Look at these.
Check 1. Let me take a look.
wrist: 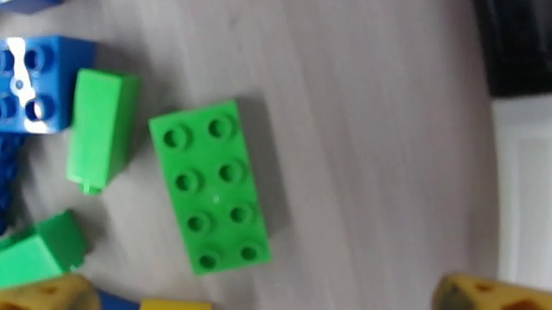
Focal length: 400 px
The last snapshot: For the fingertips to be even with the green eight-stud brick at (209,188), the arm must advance 5.4 cm.
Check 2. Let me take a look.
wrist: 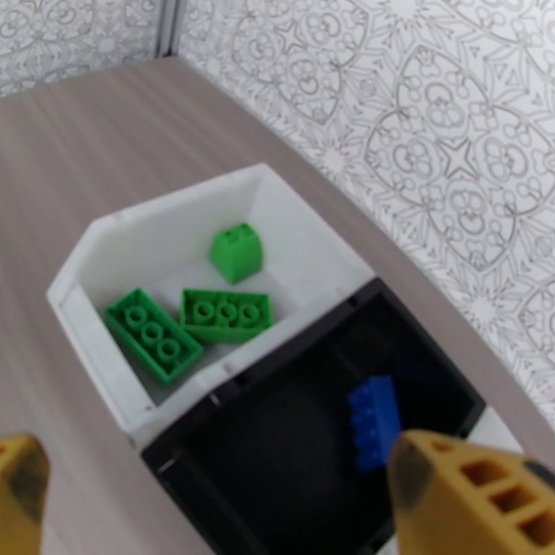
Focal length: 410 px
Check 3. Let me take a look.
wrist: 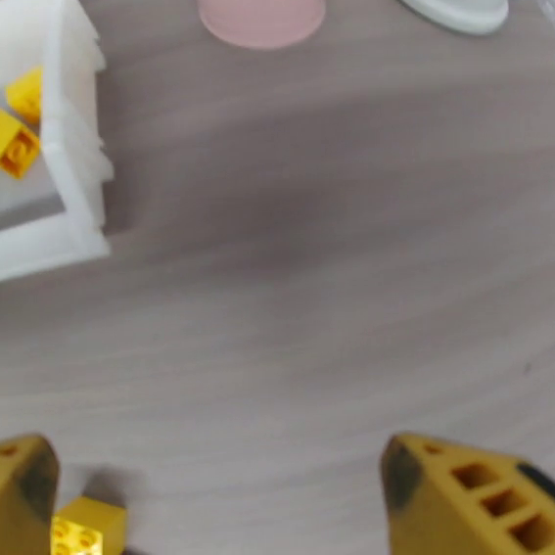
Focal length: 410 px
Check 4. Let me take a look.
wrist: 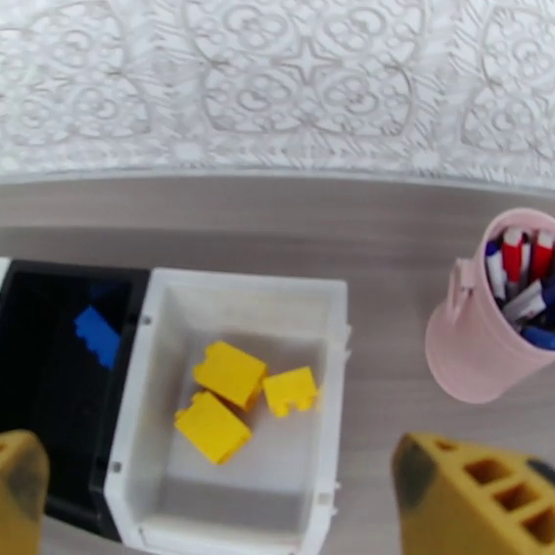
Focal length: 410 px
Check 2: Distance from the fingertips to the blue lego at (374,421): 19.2 cm.
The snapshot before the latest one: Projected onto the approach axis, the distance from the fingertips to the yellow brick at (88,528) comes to 2.9 cm.
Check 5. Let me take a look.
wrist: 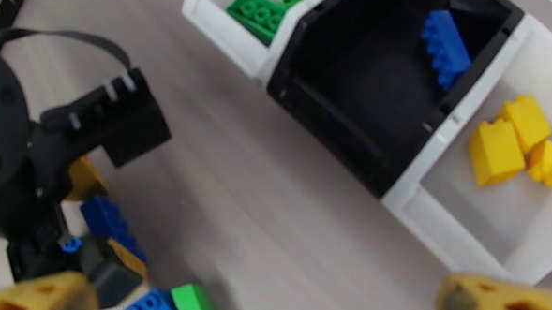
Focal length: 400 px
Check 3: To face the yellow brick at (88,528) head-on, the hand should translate 7.2 cm left and 11.6 cm down.
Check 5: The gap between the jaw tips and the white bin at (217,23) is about 27.2 cm.
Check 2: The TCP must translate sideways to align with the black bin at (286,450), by 4.0 cm right.
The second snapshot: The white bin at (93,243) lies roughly 18.1 cm from the fingertips.
